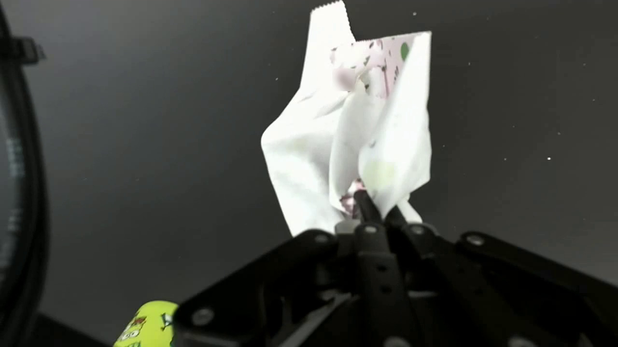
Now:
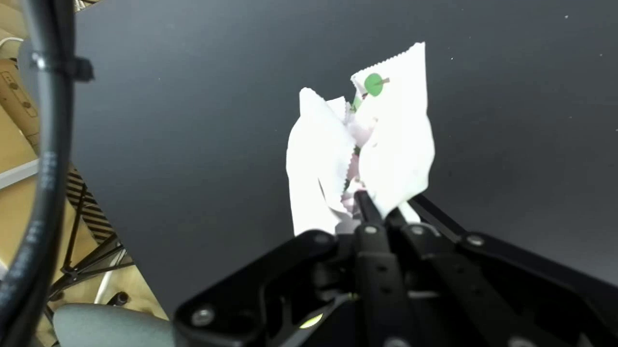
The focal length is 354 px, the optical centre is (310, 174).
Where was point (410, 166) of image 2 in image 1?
moved
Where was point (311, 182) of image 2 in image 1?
moved
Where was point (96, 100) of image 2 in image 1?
out of view
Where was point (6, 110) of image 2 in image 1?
out of view
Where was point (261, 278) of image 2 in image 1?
on the gripper
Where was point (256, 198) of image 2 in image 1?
[87, 259]
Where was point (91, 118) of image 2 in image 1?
out of view
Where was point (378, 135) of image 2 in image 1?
moved
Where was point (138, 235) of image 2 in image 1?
out of view
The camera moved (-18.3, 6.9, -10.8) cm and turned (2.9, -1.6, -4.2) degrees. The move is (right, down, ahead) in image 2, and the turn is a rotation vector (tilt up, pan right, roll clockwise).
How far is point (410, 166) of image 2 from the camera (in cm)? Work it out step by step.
Same point in image 1: it moved, so can't triangulate
Depth ≈ 17.4 cm
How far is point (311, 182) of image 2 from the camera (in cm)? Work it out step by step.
Same point in image 1: it moved, so can't triangulate
Depth ≈ 19.1 cm
